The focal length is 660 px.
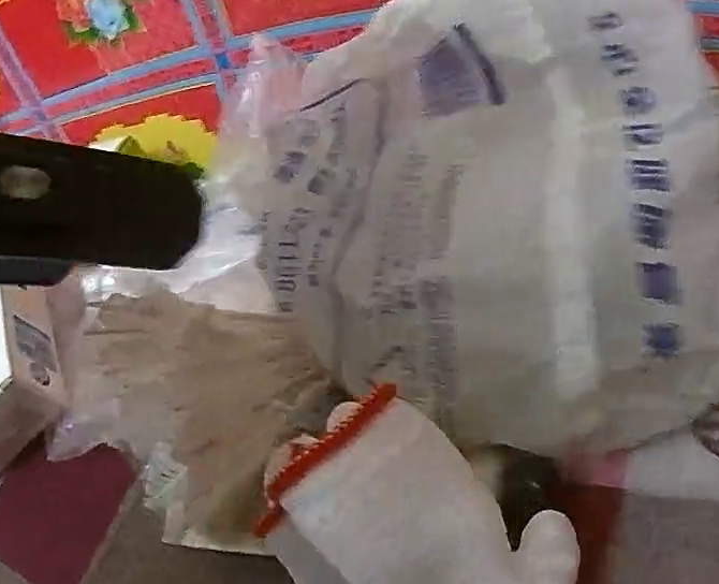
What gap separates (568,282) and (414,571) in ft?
0.22

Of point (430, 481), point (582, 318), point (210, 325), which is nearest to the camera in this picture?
point (430, 481)

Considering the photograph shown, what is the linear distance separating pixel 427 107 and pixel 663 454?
124 millimetres

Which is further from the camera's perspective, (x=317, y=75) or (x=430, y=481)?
(x=317, y=75)

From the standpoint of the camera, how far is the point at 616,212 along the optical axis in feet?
0.43

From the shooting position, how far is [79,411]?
223 mm

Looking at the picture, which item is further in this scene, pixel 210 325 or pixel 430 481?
pixel 210 325

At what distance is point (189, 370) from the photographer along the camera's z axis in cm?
15.1

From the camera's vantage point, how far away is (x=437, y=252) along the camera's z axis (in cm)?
15.0

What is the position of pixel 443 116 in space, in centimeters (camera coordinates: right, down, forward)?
(2.4, -5.4, 19.6)

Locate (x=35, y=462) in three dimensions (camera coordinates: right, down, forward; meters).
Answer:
(-0.126, 0.057, 0.226)

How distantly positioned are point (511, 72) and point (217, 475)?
0.437ft

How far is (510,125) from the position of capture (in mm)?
176

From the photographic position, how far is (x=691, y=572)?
11.8cm

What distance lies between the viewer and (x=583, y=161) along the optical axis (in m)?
0.15

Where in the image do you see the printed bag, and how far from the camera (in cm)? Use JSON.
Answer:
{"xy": [507, 209], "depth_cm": 14.6}

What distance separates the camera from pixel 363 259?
0.540 ft

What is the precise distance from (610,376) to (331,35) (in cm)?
17.0
